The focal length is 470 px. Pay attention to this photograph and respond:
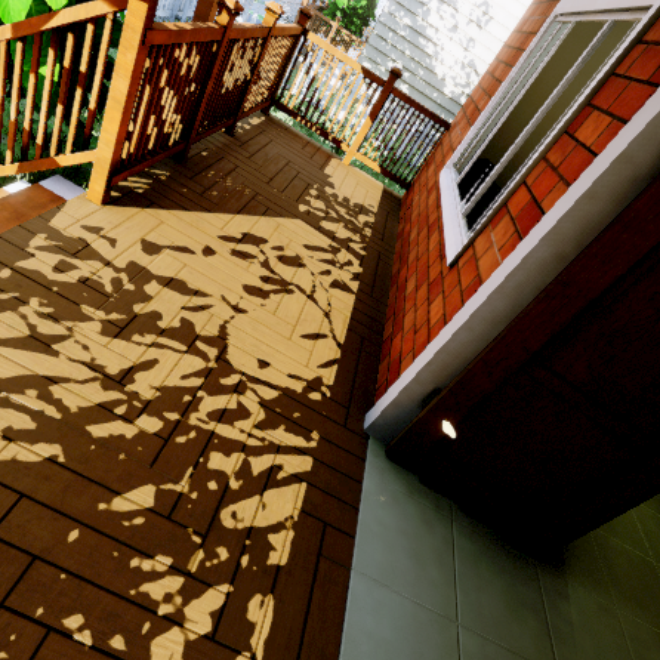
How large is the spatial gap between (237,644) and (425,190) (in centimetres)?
424

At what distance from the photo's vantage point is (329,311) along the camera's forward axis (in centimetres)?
311

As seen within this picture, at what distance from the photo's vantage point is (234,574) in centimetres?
153

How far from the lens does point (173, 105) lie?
3002 millimetres

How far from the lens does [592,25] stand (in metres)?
4.84

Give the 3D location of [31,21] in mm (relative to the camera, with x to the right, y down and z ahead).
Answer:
(-1414, -1451, 2252)

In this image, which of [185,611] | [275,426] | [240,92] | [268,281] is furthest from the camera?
[240,92]

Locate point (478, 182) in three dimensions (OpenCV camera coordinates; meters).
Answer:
(1.46, -1.44, 4.90)

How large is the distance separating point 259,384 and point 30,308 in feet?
3.40

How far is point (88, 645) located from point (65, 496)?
1.47 ft

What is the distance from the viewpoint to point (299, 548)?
173cm

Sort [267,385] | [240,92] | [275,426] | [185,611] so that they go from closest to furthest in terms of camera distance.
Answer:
1. [185,611]
2. [275,426]
3. [267,385]
4. [240,92]

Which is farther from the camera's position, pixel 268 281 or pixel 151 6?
pixel 268 281

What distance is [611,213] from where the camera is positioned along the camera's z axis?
1.71 metres

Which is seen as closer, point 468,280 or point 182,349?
point 182,349

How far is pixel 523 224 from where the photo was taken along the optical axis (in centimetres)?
212

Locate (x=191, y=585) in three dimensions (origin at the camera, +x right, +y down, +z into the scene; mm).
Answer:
(-443, 817, 1438)

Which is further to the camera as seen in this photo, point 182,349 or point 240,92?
point 240,92

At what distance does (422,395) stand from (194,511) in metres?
1.15

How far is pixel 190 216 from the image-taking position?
3.09 metres

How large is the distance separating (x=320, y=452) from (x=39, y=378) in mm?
1197

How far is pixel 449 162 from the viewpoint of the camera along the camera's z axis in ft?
13.9

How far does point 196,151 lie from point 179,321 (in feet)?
6.99
